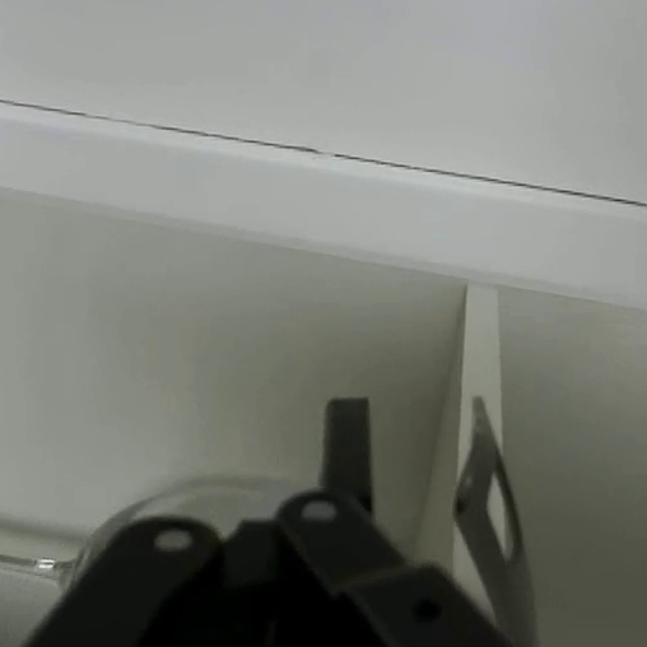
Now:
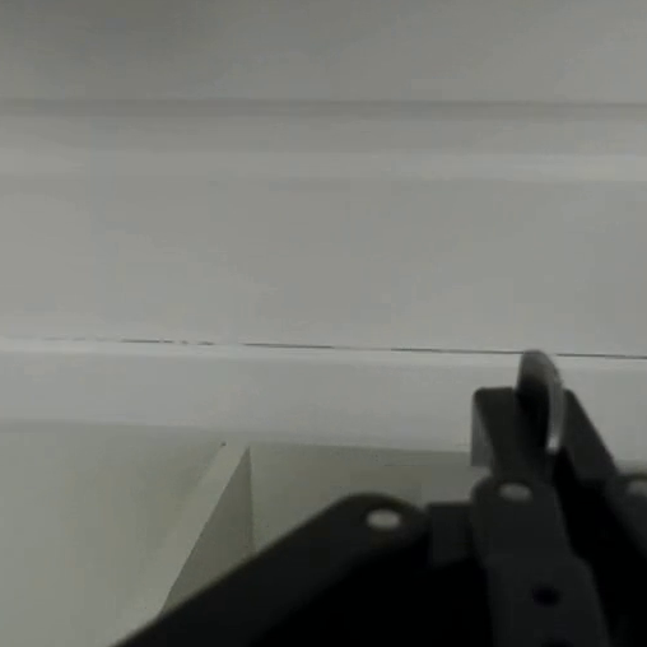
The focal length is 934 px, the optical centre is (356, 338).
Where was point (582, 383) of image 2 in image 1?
[359, 192]
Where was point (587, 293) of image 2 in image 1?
[371, 86]
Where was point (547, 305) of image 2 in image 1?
[325, 94]
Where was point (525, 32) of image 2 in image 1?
out of view
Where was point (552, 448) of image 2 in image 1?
on the gripper
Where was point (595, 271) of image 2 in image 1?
[381, 61]
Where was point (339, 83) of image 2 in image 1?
out of view
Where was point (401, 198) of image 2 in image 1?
out of view
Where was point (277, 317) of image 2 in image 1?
[24, 72]
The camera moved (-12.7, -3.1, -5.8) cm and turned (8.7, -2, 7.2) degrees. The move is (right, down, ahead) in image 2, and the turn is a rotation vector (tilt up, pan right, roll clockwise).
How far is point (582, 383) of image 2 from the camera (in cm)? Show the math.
Same point in image 1: (359, 192)
Lens distortion: small
Corrected for the turn = (359, 192) rotated by (-8.7, 2, -7.2) degrees = (382, 333)
Shift in x = 382 - 582 = -200 px
Pixels from centre = 382 - 356 = 26 px
Depth = (focal length * move right - pixels from centre * move ahead) / shift = (934 * (-12.7) - 26 * (-5.8)) / (-200) = (-11861.8 - (-150.8)) / (-200) = -11711 / (-200) = 58.6 cm
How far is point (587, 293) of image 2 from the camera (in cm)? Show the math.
Same point in image 1: (371, 86)
Lens distortion: small
Corrected for the turn = (371, 86) rotated by (-8.7, 2, -7.2) degrees = (381, 231)
Shift in x = 381 - 587 = -206 px
Pixels from centre = 381 - 356 = 25 px
Depth = (focal length * move right - pixels from centre * move ahead) / shift = (934 * (-12.7) - 25 * (-5.8)) / (-206) = (-11861.8 - (-145)) / (-206) = -11716.8 / (-206) = 56.9 cm
